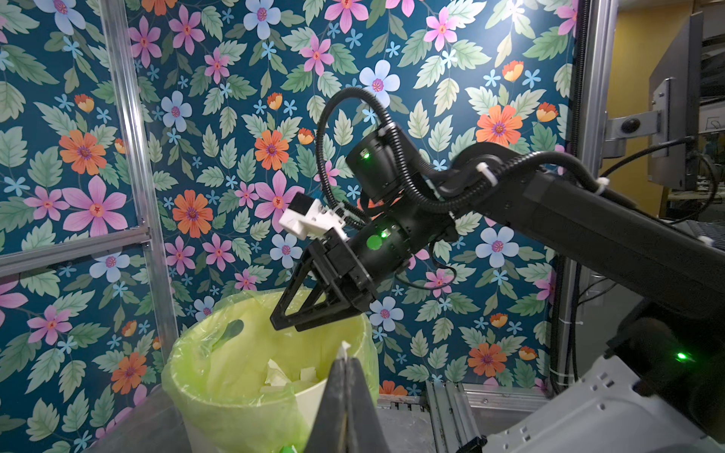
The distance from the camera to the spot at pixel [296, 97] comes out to 57.4 centimetres.
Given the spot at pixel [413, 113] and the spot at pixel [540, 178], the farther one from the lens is the spot at pixel [413, 113].
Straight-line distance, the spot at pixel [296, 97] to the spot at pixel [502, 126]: 44.8 centimetres.
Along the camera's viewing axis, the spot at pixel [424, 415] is 57.6 centimetres out.
